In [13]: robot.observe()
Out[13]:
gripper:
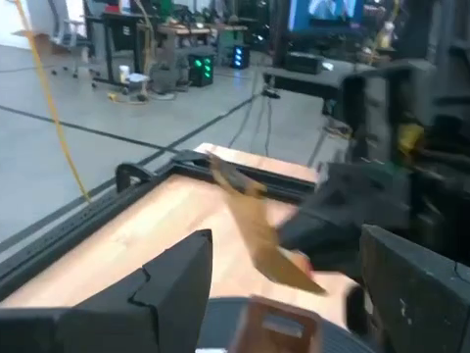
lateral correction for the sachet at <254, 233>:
left
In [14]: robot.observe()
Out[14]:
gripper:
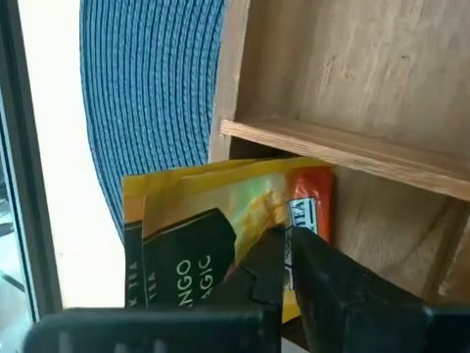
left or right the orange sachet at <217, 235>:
left
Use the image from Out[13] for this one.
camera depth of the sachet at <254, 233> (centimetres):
12.5
